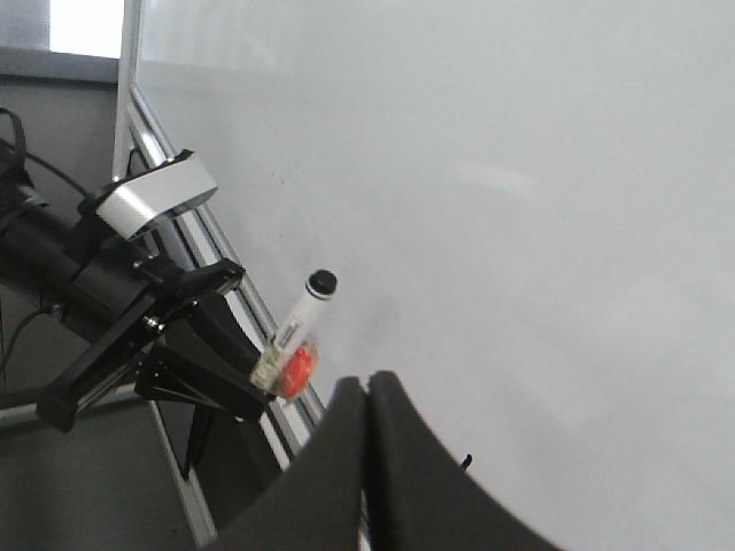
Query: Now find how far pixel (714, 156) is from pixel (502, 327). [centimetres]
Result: Around 12.6 centimeters, point to point.
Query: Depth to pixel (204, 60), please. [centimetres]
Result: Approximately 58.5 centimeters.
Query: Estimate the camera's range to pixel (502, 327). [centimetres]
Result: It's 29.0 centimeters away.
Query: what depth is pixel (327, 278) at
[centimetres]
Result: About 28.2 centimeters from the camera.
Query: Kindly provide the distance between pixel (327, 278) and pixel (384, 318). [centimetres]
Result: Straight line: 10.0 centimeters.
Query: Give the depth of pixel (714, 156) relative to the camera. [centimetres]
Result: Roughly 20.2 centimeters.
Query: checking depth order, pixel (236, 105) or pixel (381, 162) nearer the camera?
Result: Pixel (381, 162) is closest.
